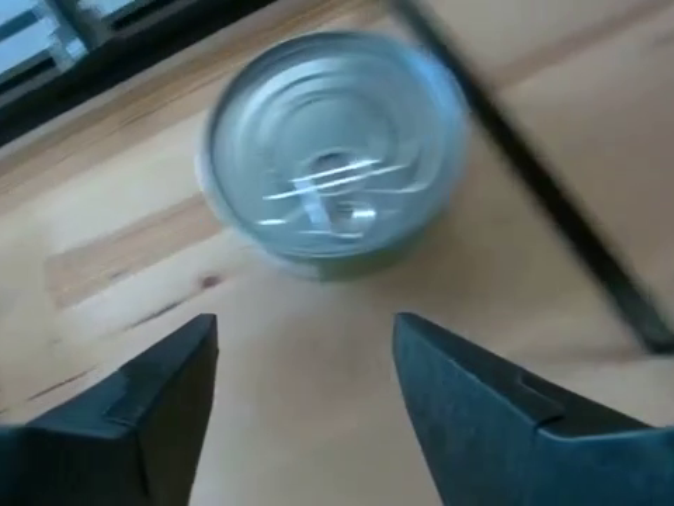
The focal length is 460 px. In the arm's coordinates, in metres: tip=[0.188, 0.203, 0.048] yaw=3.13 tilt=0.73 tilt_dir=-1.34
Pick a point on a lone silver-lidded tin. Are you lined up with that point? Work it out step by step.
Lone silver-lidded tin: at (336, 156)
Where the gripper would land if lowered vertically: (332, 365)
Gap right in the picture ≈ 0.006 m
Gap up in the picture ≈ 0.064 m
Picture right, in the arm's axes = (cos(yaw), sin(yaw)) = (cos(3.13), sin(3.13)) = (-1.000, 0.012)
Picture up, in the arm's axes = (-sin(yaw), cos(yaw)) = (-0.012, -1.000)
Move = gap right · picture right + gap up · picture up = 0.006 · (-1.000, 0.012) + 0.064 · (-0.012, -1.000) = (-0.007, -0.064) m
New position = tip + move = (0.188, 0.203) + (-0.007, -0.064) = (0.181, 0.139) m
Distance to move = √((-0.007)² + (-0.064)²) = 0.064 m
Lined up (within 0.02 m)? 0.064 ≥ 0.02, so no
